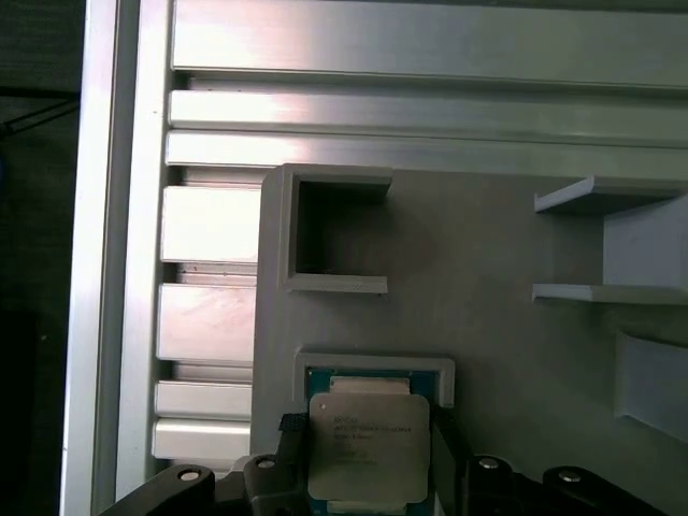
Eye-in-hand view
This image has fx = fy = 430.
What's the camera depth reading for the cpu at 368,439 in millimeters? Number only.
149
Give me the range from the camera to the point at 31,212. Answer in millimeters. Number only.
1042
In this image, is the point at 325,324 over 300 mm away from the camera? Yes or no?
No
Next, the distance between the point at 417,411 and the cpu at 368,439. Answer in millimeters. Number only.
20
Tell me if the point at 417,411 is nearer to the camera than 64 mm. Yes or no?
No
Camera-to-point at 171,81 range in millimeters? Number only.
178
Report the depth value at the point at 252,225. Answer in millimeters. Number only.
175
